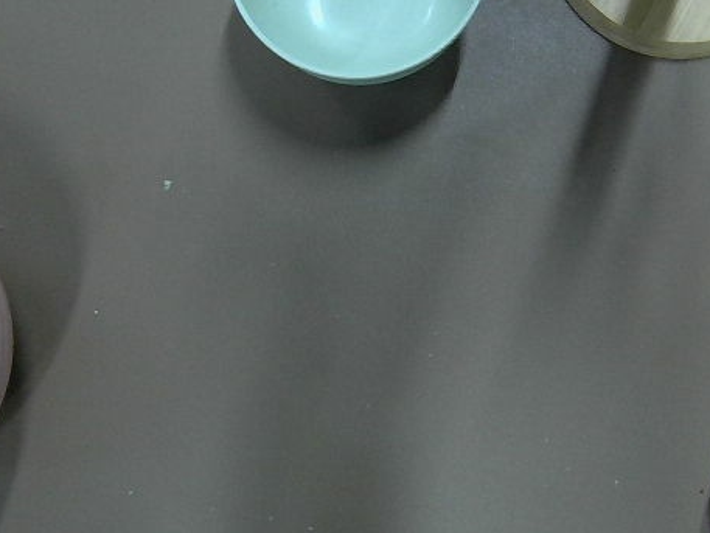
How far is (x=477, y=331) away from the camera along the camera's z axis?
393 mm

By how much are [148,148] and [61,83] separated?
0.215 feet

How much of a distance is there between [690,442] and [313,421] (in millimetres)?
206

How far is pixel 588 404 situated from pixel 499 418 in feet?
0.160

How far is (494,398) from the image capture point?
389mm

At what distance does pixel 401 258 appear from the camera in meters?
0.401

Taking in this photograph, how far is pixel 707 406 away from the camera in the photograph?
37.7 cm

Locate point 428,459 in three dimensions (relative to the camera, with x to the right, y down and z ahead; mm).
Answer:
(40, 105, 390)

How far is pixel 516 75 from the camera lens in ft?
1.326

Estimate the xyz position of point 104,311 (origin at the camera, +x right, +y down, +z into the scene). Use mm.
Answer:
(-140, 25, 415)

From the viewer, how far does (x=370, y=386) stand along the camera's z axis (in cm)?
39.7

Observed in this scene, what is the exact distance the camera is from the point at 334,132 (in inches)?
16.21

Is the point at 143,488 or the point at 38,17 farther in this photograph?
the point at 38,17

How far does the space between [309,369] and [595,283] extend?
0.165m

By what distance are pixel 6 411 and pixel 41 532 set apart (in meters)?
0.070

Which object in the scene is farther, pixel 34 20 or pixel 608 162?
pixel 34 20

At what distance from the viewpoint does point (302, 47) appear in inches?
15.45

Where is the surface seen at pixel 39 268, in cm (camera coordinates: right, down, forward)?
(-17.8, 0.1, 42.1)

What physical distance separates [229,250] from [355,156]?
0.089 meters

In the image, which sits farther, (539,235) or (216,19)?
(216,19)

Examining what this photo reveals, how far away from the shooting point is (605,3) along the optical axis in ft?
1.286
